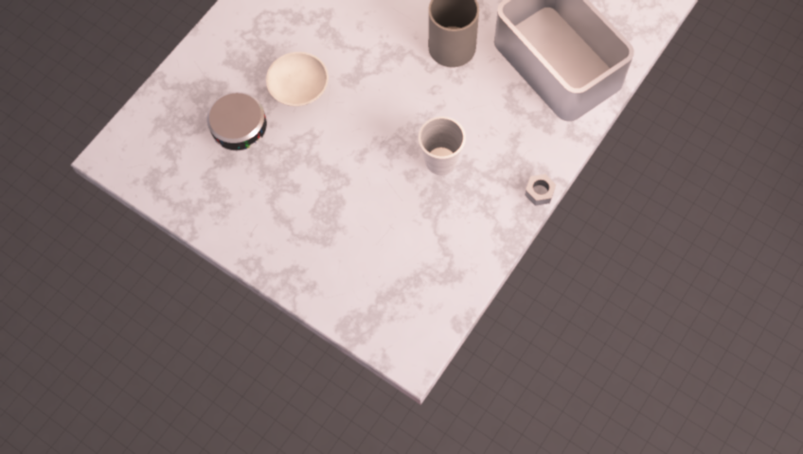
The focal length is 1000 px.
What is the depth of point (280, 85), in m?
1.522
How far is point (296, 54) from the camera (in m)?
1.523
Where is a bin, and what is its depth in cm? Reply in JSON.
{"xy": [567, 49], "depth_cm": 153.7}
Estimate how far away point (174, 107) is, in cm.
151.6
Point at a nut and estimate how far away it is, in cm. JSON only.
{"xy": [544, 183], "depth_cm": 144.1}
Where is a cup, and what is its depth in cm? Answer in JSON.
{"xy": [441, 143], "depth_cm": 146.6}
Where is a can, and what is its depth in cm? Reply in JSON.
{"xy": [237, 121], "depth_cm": 146.5}
